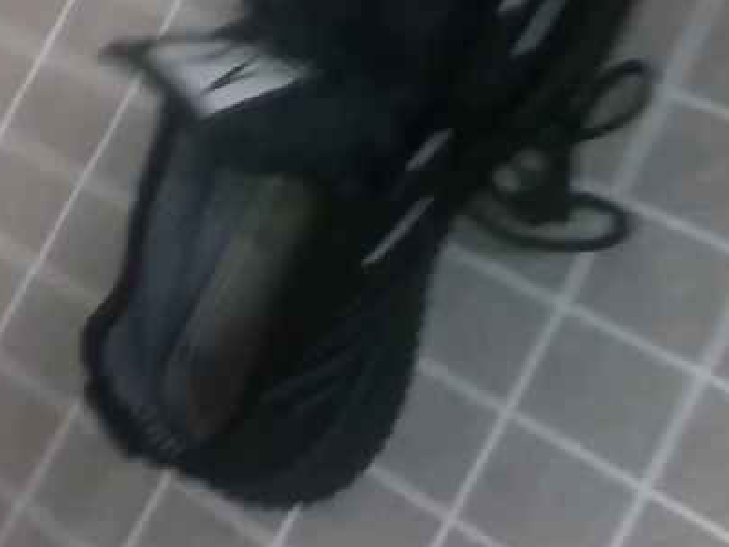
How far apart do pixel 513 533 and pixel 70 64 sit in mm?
257

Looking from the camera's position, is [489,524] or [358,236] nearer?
[358,236]

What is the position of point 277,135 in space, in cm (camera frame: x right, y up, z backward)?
(-2.3, 3.6, -29.0)

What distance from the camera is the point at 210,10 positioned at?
428mm

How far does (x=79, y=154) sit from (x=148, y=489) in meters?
0.135

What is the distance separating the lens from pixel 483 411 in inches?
13.80

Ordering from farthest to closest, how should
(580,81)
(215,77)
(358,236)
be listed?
(580,81), (358,236), (215,77)

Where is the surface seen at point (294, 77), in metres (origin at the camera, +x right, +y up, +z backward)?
(-0.019, 0.054, -0.303)

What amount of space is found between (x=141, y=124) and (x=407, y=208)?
6.00 inches

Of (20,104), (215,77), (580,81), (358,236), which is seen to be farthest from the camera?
(20,104)

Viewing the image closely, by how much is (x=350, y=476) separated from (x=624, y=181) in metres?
0.130

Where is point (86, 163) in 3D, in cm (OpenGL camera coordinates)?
(-10.8, 4.3, -43.5)

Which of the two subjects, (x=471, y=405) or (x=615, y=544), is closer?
(x=615, y=544)

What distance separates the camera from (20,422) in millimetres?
420

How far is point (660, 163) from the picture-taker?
1.131 feet

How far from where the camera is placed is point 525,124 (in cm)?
33.3

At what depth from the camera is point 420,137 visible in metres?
0.319

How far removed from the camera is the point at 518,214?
359 millimetres

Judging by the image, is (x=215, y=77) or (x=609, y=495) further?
(x=609, y=495)

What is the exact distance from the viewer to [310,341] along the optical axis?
0.318 meters

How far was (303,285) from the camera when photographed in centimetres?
31.4

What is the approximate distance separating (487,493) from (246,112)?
14.4cm

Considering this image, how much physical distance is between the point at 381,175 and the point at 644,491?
123 millimetres
